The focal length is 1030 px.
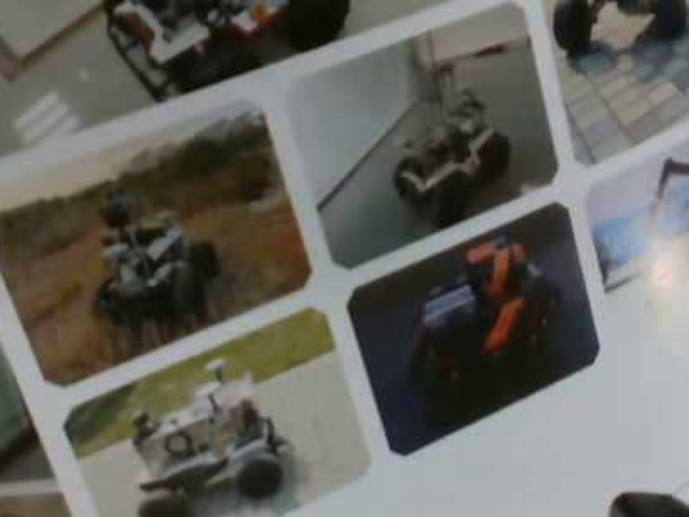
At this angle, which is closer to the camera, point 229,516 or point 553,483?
point 229,516

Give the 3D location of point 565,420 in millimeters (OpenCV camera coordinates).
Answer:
(36, 27, 172)

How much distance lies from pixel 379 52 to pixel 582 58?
0.036 m

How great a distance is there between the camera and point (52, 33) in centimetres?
13.3

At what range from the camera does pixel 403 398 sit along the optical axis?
15.8 cm

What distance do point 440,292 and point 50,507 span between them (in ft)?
0.215

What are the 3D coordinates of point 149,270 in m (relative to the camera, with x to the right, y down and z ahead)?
(-0.027, 0.002, 0.140)

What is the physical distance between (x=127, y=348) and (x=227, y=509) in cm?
2.9

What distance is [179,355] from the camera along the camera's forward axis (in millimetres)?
143

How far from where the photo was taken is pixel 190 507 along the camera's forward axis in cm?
14.6

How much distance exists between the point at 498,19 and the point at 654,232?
4.6 cm

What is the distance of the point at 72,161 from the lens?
0.135 metres

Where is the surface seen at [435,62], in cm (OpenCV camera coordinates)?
(1.3, -2.9, 15.5)

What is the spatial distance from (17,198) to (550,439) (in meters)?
0.093

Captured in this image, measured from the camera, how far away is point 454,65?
0.514 feet

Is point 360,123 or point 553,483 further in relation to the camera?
point 553,483

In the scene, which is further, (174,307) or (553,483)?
(553,483)

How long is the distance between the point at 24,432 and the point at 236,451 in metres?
0.030

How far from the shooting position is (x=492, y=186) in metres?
0.161

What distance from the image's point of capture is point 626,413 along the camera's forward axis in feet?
0.584

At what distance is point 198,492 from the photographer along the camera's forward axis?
146 millimetres
